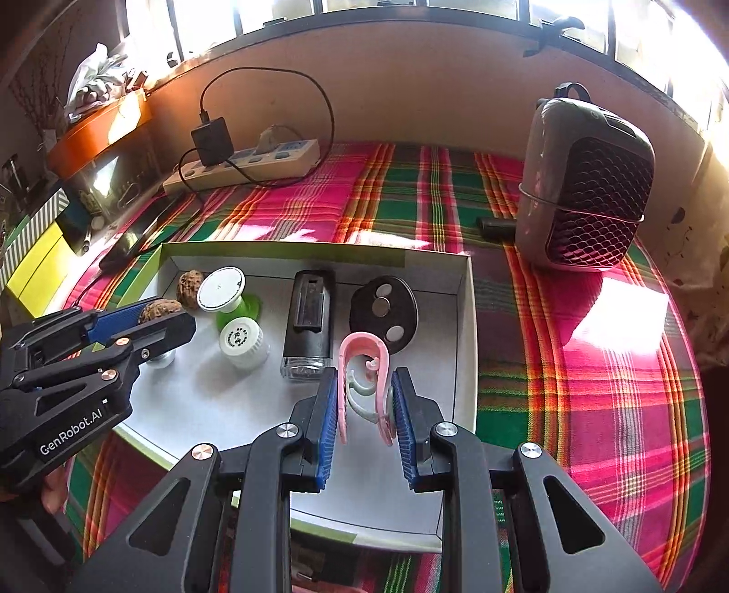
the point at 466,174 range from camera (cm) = 28.9
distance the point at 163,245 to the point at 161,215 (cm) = 15.3
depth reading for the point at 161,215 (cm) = 28.8
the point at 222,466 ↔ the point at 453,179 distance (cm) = 32.1
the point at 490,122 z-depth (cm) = 29.7
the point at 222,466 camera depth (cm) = 6.2
